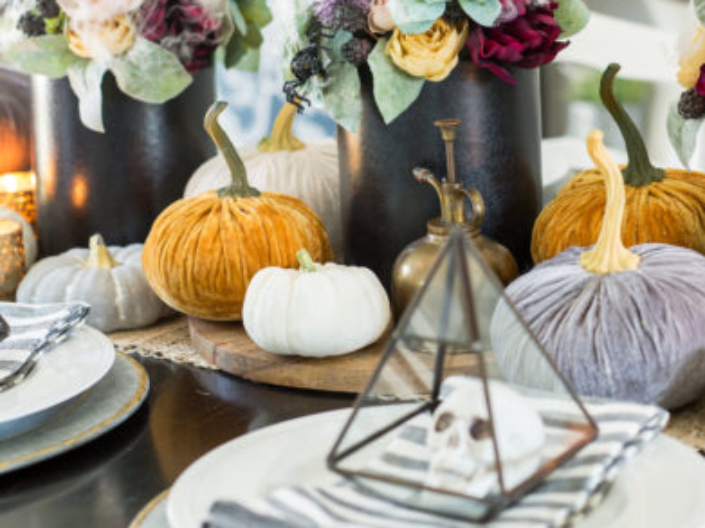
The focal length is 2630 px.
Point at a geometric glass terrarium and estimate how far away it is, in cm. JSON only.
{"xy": [457, 402], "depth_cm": 142.8}
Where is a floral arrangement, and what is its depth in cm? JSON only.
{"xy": [422, 8], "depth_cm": 169.4}
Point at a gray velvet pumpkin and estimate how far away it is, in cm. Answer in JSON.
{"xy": [617, 316], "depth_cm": 156.4}
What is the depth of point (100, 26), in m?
1.864
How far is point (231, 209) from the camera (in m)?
1.765
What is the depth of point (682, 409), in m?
1.612
